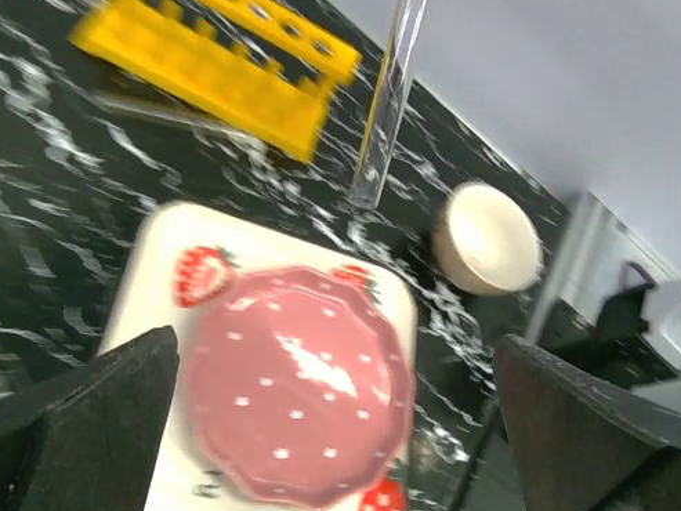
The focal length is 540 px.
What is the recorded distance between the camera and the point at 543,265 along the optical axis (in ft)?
2.170

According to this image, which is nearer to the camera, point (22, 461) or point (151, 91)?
point (22, 461)

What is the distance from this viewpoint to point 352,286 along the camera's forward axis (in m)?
0.486

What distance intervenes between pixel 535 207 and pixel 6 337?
1.969ft

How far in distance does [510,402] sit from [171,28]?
52.4 centimetres

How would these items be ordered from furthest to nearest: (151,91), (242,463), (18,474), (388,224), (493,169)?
1. (493,169)
2. (388,224)
3. (151,91)
4. (242,463)
5. (18,474)

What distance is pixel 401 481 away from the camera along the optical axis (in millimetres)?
443

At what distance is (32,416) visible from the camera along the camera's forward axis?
0.084 m

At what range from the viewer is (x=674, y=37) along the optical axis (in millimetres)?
597

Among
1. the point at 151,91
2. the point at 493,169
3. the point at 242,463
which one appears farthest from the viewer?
the point at 493,169

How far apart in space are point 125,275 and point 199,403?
115 mm

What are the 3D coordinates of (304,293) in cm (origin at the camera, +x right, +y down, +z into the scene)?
(-3.2, 3.4, 47.6)

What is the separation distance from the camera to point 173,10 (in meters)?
0.562

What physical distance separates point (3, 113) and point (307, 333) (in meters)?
0.308

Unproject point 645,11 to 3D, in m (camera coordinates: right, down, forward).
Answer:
(0.336, -0.268, 0.595)

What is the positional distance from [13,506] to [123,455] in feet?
0.127

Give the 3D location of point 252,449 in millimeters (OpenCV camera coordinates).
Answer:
(-66, 146, 400)

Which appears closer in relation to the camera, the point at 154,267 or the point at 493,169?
the point at 154,267

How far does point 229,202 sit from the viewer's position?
501 millimetres

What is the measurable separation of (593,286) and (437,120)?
11.41 inches

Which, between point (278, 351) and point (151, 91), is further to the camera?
point (151, 91)

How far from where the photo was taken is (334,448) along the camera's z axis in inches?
16.90

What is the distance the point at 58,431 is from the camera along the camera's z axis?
0.085 m
